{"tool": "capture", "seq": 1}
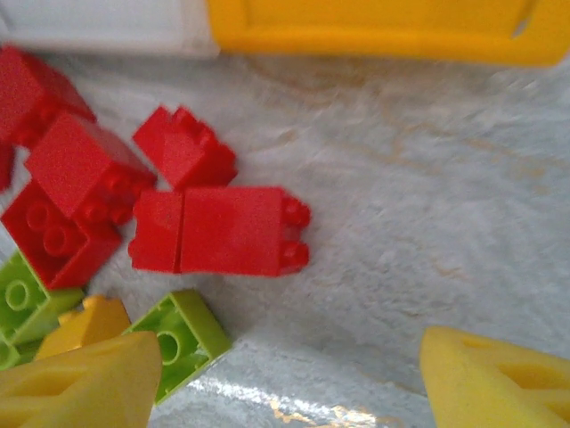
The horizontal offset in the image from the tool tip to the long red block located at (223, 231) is 0.9 inches to the left.
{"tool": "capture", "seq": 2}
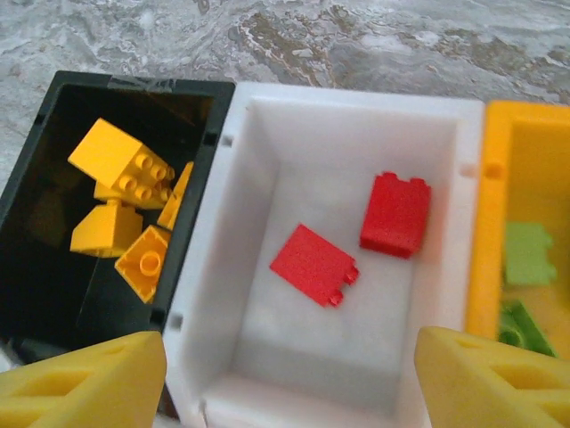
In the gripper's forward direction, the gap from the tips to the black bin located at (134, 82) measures 5.5 inches.
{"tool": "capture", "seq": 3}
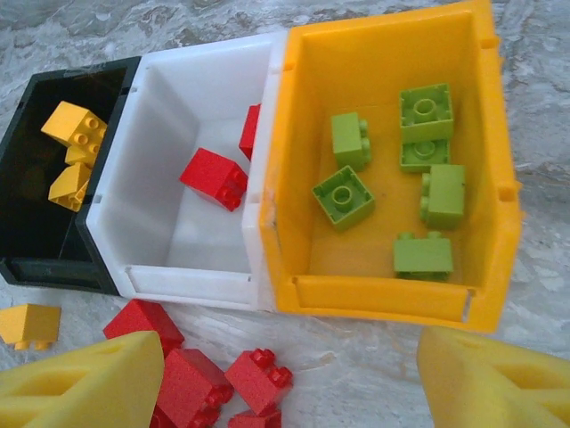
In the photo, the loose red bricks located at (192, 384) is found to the left of the gripper.
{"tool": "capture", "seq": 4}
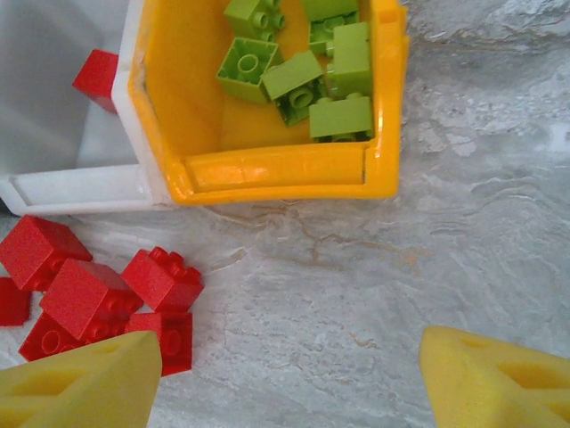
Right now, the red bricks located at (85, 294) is 6.0 inches from the gripper tips.
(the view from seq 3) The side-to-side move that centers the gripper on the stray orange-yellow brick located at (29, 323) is 8.0 inches to the left.
